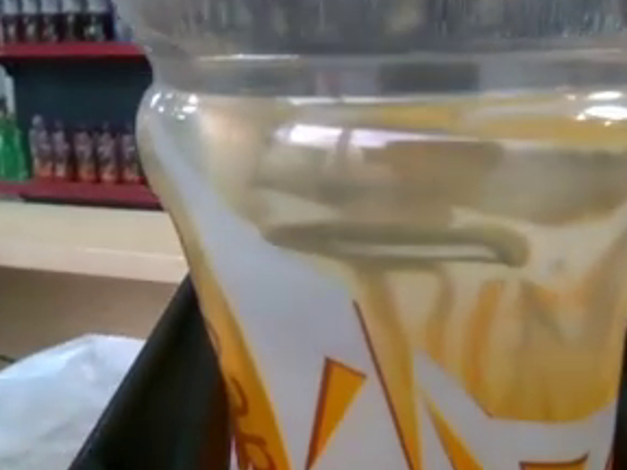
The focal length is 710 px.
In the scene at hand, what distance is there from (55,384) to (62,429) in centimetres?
2.9

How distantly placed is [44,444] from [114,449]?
1.008 feet

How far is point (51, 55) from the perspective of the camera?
1.937 meters

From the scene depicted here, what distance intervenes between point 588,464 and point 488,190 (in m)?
0.036

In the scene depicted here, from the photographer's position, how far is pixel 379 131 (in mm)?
75

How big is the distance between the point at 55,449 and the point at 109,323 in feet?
0.850

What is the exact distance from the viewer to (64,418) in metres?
0.357

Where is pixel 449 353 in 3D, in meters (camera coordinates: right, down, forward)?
(0.015, 0.013, 0.079)

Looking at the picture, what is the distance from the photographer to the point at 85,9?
189.4cm

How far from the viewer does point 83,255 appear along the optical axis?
1.609 feet

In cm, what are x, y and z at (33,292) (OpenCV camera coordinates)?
(-24.2, 5.1, 62.2)

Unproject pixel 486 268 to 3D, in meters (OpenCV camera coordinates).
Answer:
(0.019, 0.004, 0.076)

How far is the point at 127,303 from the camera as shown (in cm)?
59.9

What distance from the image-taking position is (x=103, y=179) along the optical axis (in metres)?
1.962

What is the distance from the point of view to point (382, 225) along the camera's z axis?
76mm

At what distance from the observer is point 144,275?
475 mm
